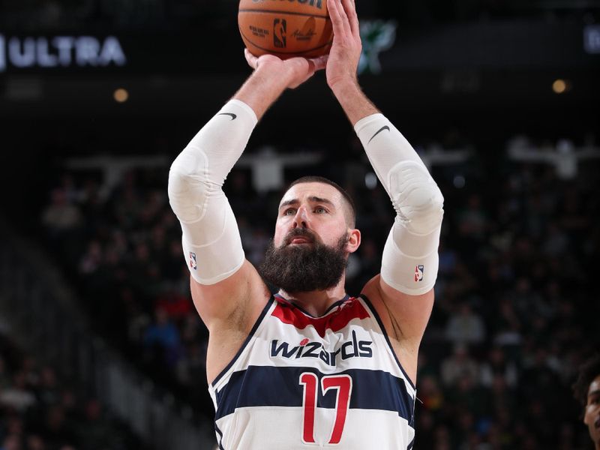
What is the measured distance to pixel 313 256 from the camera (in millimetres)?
7809

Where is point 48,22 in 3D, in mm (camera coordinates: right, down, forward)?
(-3613, -2913, 28250)

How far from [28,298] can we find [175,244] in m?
2.33

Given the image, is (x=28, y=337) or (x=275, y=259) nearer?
(x=275, y=259)

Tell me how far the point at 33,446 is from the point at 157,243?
23.6ft

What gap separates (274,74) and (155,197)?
2277 centimetres

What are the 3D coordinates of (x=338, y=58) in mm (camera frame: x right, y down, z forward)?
(158, -684, 8062)

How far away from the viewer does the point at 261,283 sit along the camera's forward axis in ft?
25.8

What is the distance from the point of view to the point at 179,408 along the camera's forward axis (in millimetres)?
24203

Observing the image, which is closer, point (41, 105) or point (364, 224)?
point (364, 224)

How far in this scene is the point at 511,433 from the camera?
80.6 feet

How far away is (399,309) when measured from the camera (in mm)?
7758

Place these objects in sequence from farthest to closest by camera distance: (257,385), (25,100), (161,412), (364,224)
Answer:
(25,100) > (364,224) > (161,412) > (257,385)

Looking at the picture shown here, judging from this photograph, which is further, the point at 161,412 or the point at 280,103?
the point at 280,103

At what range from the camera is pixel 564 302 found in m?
28.8

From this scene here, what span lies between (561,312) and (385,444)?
2139 cm

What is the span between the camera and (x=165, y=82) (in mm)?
33687

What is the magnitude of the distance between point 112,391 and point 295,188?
59.3 ft

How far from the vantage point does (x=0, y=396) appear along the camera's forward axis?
76.9 feet

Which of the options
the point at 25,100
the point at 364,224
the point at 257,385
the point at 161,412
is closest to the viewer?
the point at 257,385

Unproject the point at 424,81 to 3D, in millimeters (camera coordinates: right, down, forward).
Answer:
(2174, -2501, 34250)

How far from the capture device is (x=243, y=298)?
762 cm

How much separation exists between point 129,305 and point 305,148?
1059cm
